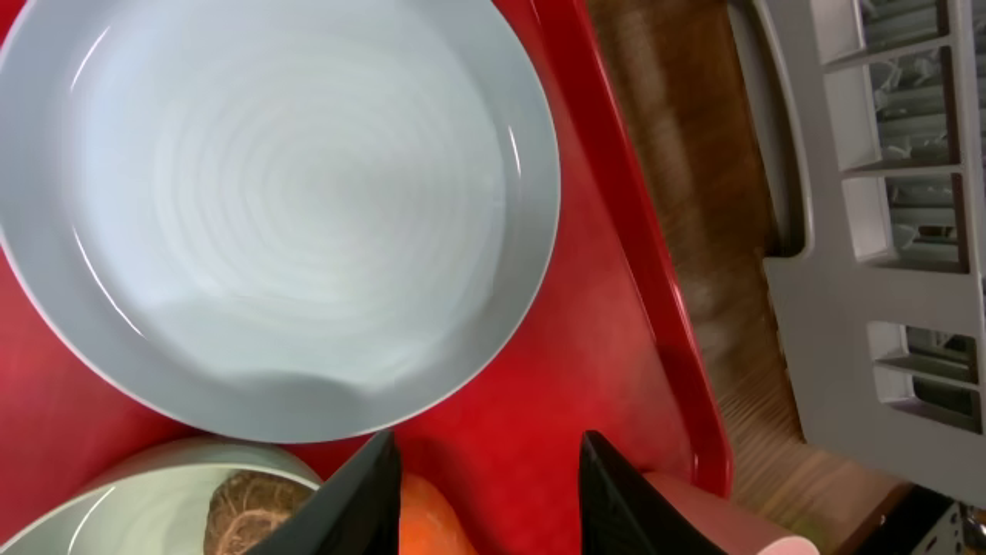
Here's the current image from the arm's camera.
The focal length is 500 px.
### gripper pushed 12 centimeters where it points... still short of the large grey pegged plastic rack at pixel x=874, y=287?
Yes

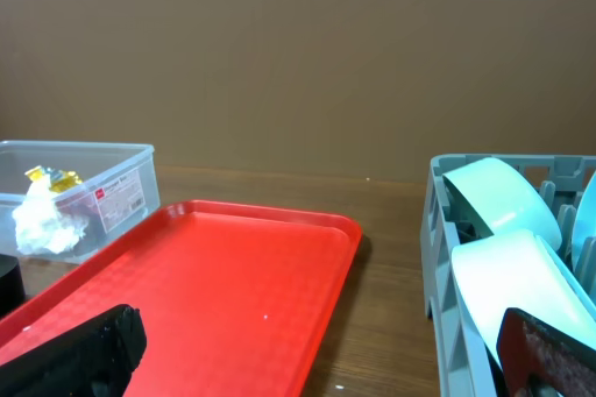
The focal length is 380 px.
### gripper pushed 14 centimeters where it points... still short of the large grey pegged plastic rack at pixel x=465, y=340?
No

